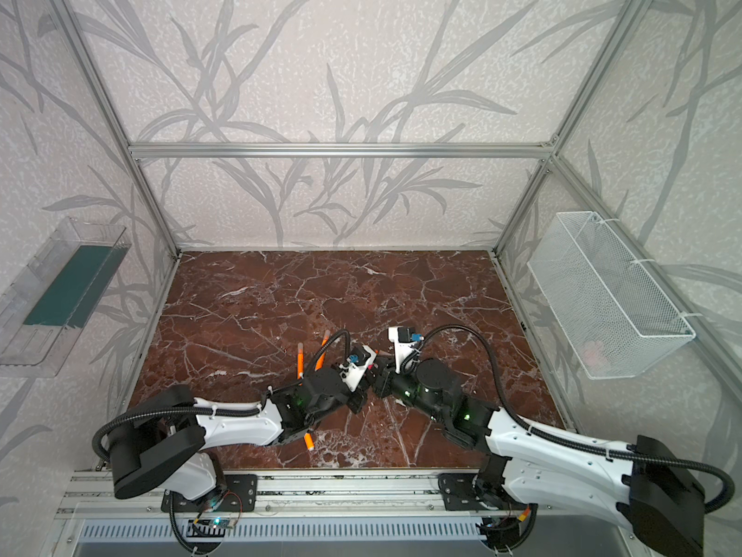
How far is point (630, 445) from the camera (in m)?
0.457
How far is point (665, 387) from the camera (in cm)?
68.2
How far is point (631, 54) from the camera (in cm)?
75.2
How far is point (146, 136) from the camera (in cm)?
95.0
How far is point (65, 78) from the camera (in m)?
0.759
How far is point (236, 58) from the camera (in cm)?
81.0
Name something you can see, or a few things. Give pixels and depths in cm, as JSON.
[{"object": "white wire mesh basket", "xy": [619, 326], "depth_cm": 63.5}, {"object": "green circuit board", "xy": [218, 522], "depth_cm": 71.9}, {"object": "aluminium front rail", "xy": [282, 496], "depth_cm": 76.3}]
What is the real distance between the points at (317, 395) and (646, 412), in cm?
70.7
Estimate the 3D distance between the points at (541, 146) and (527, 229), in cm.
27.9
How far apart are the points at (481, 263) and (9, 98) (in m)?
1.309
